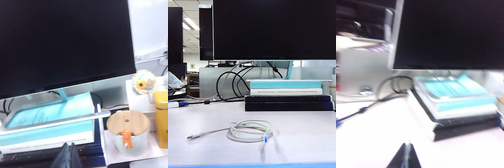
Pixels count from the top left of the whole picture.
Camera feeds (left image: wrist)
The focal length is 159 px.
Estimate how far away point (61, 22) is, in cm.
37.6
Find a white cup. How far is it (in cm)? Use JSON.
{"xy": [128, 137], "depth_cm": 34.3}
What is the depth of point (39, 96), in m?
0.572
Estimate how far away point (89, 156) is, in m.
0.385
